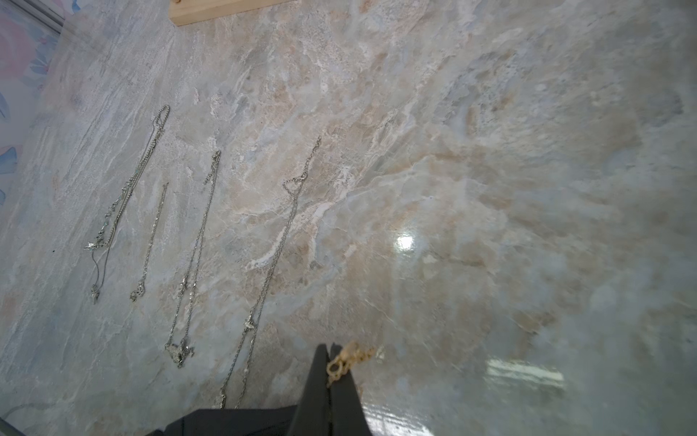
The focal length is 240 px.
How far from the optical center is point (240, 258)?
0.219 metres

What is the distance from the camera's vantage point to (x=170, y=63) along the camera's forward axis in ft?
1.117

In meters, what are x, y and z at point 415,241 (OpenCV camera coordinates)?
(0.055, 0.015, 0.165)

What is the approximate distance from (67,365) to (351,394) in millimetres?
398

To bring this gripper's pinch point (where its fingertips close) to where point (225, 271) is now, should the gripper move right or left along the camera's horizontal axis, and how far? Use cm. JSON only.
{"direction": "left", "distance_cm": 9.8}

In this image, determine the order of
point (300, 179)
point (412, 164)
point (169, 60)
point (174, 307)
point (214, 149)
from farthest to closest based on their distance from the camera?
point (169, 60) > point (214, 149) > point (174, 307) > point (300, 179) > point (412, 164)

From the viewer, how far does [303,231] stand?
0.656 feet

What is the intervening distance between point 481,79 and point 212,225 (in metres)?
0.254

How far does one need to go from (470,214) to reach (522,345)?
7.2cm

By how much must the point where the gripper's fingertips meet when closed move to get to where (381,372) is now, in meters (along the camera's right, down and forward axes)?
(0.030, 0.041, 0.061)

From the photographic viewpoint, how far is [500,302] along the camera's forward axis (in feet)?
0.458

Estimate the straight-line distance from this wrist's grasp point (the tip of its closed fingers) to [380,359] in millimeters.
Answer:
77

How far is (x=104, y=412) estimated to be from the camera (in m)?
0.244

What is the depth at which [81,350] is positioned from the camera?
0.279m

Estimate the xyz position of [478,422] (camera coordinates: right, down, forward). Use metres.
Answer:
(0.079, 0.103, 0.132)

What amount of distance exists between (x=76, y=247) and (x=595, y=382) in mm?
525

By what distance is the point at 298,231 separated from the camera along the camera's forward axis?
0.662 ft

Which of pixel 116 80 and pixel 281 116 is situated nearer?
pixel 281 116

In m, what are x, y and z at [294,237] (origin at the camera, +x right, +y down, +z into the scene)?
(-0.032, 0.014, 0.202)

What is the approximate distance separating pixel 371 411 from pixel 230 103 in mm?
294

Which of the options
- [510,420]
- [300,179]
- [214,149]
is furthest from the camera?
[214,149]

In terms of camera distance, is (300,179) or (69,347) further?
(69,347)

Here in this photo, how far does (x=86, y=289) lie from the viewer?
30.1cm

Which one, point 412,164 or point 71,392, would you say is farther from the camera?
point 71,392

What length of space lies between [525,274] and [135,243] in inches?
14.46

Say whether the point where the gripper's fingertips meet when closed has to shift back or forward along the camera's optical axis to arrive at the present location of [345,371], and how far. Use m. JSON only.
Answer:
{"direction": "back", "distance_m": 0.019}

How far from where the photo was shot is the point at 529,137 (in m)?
0.152
